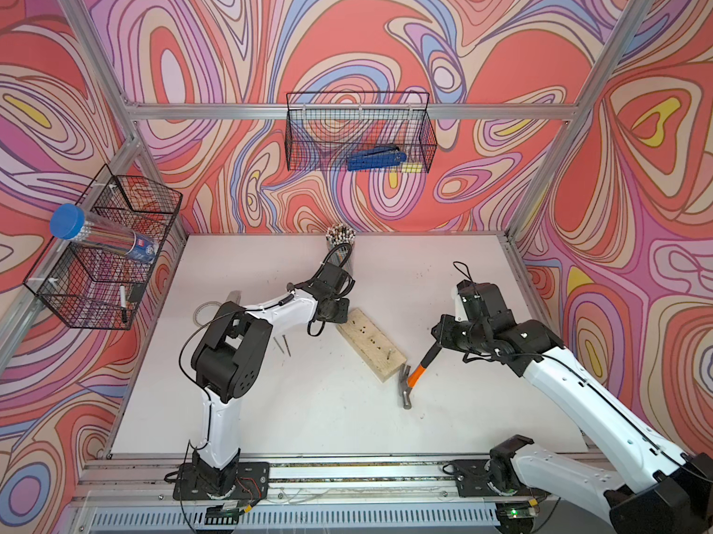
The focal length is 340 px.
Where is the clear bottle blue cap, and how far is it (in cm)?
(69, 221), 63.0 cm
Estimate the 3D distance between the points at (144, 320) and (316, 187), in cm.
66.6
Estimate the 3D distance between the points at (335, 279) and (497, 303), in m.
0.348
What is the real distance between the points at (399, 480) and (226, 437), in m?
0.405
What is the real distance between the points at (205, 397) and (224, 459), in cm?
16.7
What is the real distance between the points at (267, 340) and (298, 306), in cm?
12.2
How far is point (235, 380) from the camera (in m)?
0.512
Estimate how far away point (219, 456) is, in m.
0.619
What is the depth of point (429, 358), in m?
0.792
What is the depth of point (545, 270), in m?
1.087
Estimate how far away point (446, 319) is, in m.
0.697
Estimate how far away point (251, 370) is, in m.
0.537
